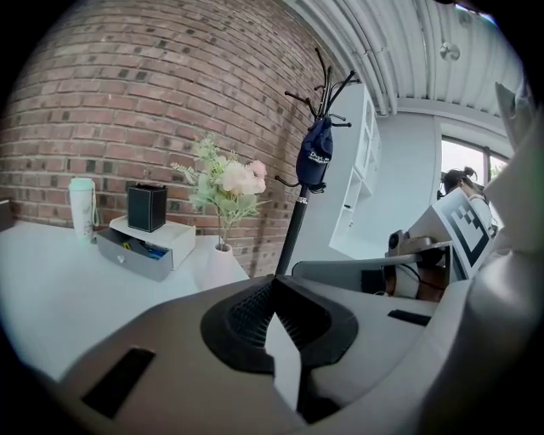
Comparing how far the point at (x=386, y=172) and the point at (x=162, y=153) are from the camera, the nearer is the point at (x=162, y=153).
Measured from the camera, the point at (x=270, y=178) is 693 millimeters away.
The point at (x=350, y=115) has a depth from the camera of 643 millimeters.
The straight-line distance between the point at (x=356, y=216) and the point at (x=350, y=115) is 1241 millimeters.
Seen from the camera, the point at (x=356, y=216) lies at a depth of 1515 millimeters.
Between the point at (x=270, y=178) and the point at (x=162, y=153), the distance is 515 millimeters.
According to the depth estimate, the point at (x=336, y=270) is 86 millimeters from the camera.
